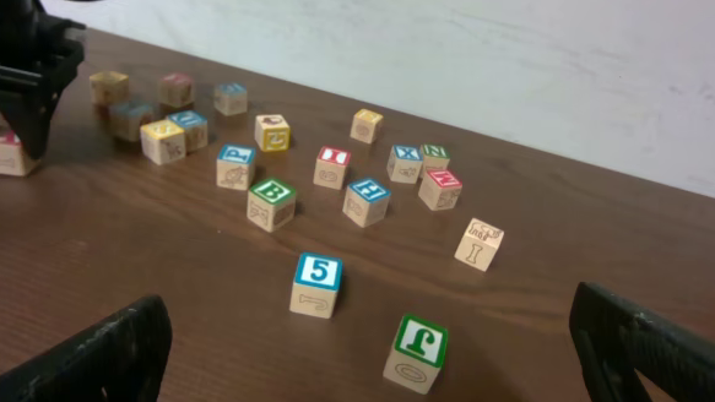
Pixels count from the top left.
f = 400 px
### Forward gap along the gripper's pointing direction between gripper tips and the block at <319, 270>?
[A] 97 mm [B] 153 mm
[B] 153 mm

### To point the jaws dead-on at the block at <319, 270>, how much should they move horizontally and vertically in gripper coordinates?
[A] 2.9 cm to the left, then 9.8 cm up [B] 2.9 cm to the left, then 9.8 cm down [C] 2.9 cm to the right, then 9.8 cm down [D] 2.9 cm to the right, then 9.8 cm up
[B] 2.9 cm to the left, then 9.8 cm down

